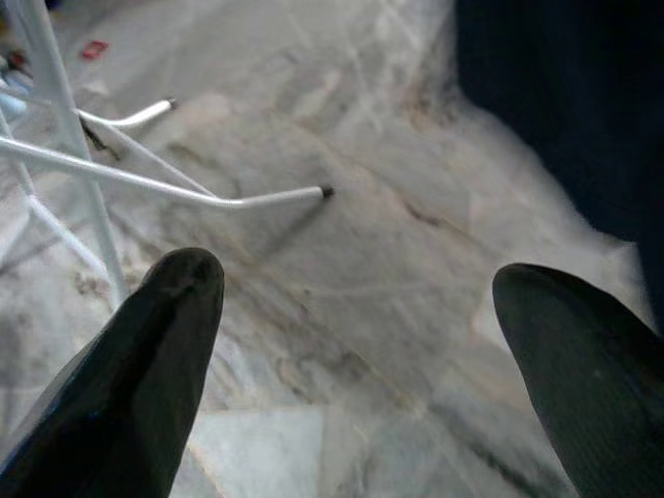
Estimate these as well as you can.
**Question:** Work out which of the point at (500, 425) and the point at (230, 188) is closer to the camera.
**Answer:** The point at (500, 425)

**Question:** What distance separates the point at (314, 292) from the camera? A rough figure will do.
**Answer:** 813 mm

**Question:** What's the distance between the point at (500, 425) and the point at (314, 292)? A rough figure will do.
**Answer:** 389 mm

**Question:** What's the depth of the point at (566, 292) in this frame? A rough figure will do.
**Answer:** 76 mm

